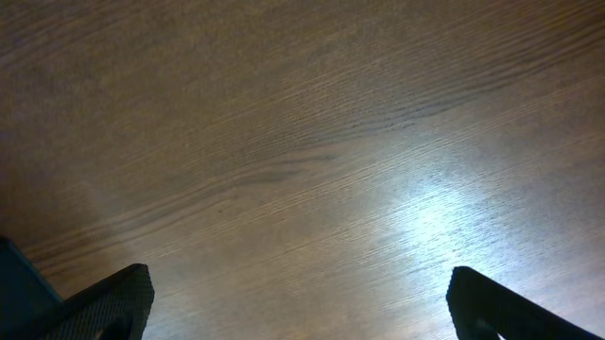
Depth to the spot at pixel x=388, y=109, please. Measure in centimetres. About 26.9 centimetres
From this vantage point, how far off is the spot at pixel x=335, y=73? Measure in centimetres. About 25.7 centimetres
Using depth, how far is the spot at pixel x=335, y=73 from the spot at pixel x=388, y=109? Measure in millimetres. About 57 millimetres
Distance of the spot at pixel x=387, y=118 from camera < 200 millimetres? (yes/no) No
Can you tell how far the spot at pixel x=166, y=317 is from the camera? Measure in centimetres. About 32.5 centimetres
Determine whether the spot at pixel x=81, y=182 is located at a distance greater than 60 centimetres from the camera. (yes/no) No
